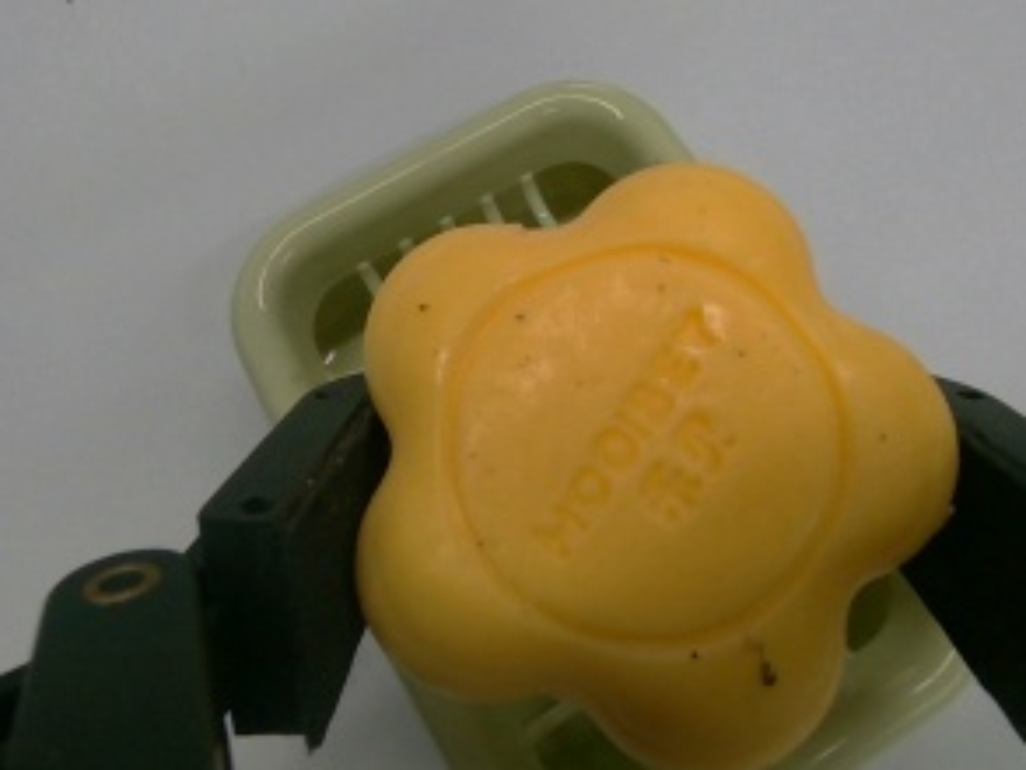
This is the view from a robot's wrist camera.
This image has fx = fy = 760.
I need the width of the yellow flower-shaped soap bar. Measure in centimetres.
5.7 cm.
Tell me: the pale green soap dish or the yellow flower-shaped soap bar, which is nearer the camera?
The yellow flower-shaped soap bar.
